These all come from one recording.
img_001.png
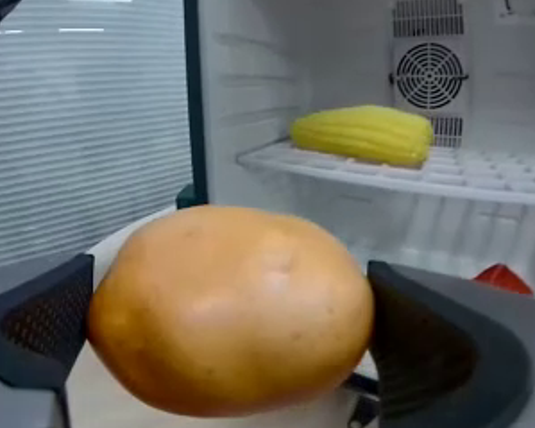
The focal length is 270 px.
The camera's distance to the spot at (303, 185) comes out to 16.9 inches.
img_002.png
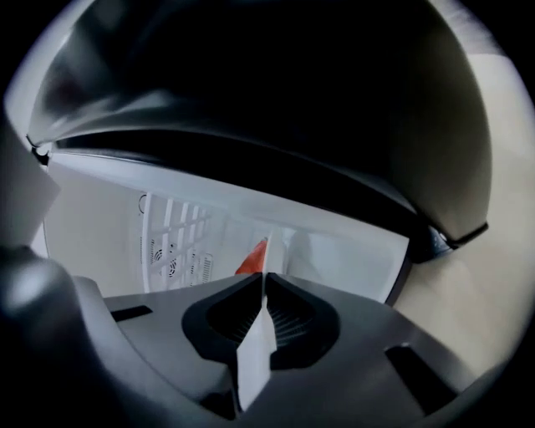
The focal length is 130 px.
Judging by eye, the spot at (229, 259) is 10.0 inches from the camera.
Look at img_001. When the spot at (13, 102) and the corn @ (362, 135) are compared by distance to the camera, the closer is the corn @ (362, 135).
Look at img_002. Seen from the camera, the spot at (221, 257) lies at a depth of 9.9 inches.
